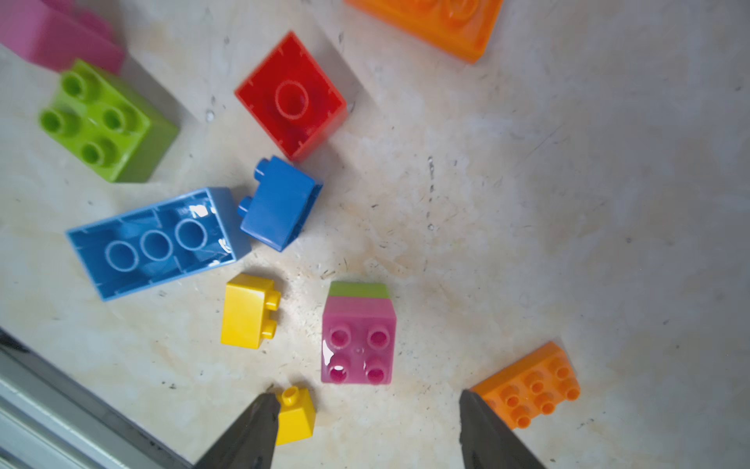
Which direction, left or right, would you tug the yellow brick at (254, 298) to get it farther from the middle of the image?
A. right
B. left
B
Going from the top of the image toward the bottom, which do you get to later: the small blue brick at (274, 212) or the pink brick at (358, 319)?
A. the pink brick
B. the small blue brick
A
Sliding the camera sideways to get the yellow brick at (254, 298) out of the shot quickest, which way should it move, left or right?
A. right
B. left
A
